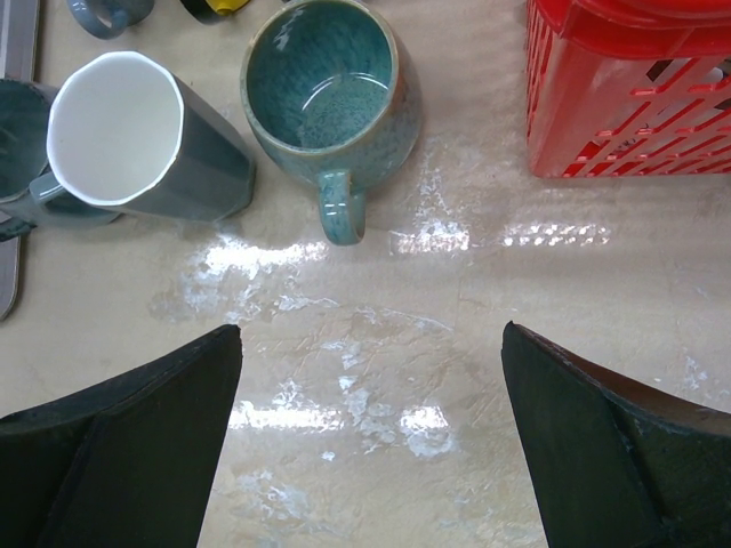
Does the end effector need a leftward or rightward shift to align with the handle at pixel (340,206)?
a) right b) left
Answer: b
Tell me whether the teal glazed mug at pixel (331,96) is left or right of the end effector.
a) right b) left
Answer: b
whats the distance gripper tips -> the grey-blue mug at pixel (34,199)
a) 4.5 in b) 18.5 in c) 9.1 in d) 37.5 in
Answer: c
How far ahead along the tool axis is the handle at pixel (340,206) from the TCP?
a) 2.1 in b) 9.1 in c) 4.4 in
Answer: c
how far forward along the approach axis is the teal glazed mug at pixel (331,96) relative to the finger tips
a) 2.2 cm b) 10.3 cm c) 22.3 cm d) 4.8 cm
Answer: c
